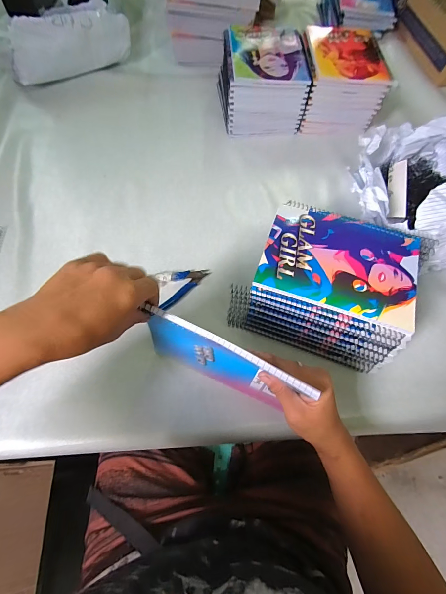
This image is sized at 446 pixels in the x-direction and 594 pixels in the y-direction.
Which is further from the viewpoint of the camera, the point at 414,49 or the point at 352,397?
the point at 414,49

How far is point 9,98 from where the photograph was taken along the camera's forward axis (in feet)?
2.10

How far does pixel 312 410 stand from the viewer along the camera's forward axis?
0.971 ft

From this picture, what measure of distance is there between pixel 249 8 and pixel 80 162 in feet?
1.70

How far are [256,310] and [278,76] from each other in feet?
1.55

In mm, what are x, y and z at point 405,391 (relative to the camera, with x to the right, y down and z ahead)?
(263, 137, 419)

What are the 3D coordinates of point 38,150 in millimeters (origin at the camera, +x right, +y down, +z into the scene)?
(-372, -296, 587)

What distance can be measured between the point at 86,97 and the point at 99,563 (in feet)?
2.95

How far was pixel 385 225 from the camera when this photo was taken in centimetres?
47.1

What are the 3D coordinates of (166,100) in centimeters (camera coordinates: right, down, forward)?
(-13.4, -46.5, 68.5)

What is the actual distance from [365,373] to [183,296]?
0.955 feet

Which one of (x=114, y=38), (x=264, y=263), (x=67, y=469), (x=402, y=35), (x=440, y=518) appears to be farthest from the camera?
(x=440, y=518)

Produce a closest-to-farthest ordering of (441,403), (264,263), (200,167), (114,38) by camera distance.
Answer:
(264,263) → (441,403) → (200,167) → (114,38)

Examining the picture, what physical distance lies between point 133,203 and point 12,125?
1.114 feet

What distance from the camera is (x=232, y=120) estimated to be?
0.61 meters

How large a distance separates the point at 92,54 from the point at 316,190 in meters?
0.60

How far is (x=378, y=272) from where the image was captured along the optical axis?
373 mm

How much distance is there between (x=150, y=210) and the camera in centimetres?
54.8

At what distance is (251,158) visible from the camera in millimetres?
621

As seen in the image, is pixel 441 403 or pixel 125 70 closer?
pixel 441 403

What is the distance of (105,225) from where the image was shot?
52.5 centimetres

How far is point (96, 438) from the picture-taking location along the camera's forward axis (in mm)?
374

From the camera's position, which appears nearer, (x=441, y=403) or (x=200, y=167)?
(x=441, y=403)
